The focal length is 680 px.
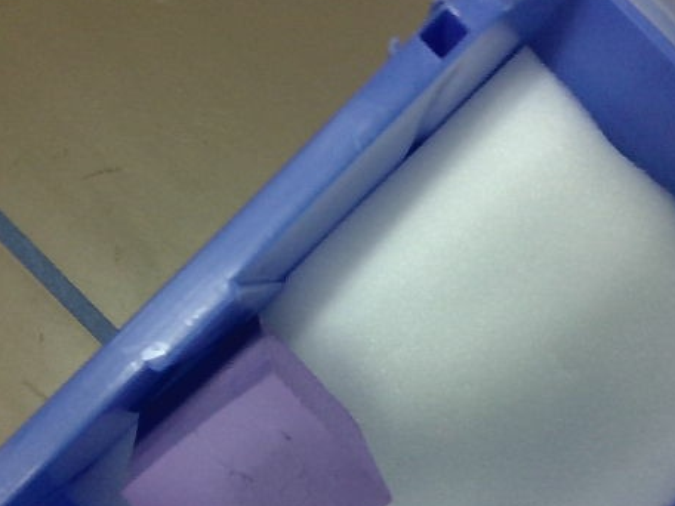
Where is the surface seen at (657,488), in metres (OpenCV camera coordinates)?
(0.129, 0.095, 0.272)

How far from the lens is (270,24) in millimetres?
315

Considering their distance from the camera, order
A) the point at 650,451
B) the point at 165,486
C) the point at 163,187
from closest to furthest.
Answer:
the point at 165,486 → the point at 650,451 → the point at 163,187

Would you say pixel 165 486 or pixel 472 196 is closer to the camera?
pixel 165 486

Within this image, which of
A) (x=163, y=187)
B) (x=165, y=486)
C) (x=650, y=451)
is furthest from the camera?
(x=163, y=187)

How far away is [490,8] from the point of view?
0.176 metres

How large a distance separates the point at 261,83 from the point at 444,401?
16.2cm

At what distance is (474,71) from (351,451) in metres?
0.131

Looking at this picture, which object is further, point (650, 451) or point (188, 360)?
point (650, 451)

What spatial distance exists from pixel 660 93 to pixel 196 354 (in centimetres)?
19.3

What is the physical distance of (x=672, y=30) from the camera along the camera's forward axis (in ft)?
0.816

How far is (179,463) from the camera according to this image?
0.674 feet

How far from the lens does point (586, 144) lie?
11.04 inches

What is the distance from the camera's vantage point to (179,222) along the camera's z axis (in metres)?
0.309

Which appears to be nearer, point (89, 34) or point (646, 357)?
point (646, 357)

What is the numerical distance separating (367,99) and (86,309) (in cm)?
19.0

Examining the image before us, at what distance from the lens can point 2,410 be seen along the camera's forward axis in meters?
0.305

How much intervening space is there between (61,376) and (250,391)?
0.141 m

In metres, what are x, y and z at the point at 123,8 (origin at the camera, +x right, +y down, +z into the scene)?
(-0.097, -0.111, 0.317)

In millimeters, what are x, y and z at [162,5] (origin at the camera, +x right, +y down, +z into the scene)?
(-80, -112, 316)

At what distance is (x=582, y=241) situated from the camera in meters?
0.278

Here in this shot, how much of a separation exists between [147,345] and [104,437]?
6.5 cm

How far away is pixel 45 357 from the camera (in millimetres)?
306
